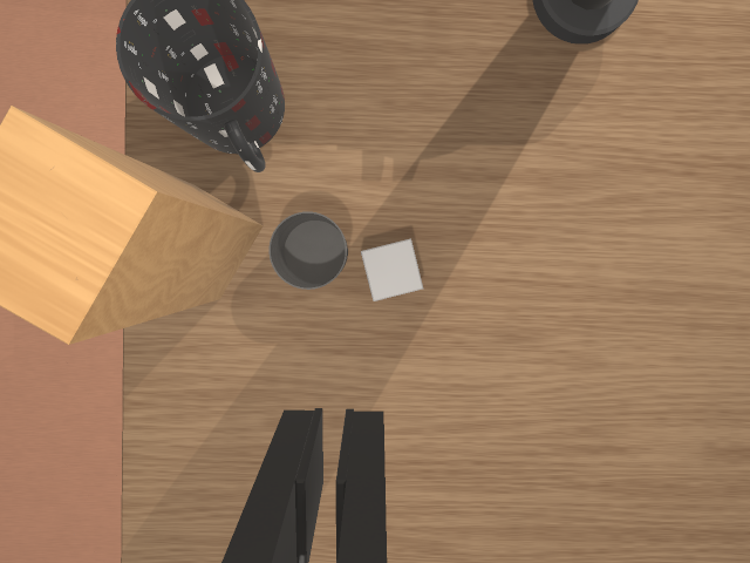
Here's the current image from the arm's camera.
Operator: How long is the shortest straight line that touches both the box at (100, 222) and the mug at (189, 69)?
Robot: 34 millimeters
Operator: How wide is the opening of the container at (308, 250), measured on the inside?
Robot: 57 millimeters
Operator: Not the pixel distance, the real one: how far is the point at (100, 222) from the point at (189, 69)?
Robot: 263 millimeters
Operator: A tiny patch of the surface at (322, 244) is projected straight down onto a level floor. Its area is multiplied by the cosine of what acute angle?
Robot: 0 degrees
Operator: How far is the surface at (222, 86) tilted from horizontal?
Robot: 0 degrees
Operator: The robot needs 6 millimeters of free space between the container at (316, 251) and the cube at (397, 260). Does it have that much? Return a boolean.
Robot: True
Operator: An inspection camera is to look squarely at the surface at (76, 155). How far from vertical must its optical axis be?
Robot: 1 degree
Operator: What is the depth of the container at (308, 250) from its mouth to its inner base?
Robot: 64 millimeters
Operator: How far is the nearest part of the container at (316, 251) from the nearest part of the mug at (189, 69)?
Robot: 43 millimeters
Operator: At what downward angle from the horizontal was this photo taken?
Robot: 87 degrees
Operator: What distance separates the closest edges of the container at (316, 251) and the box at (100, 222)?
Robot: 23 millimeters
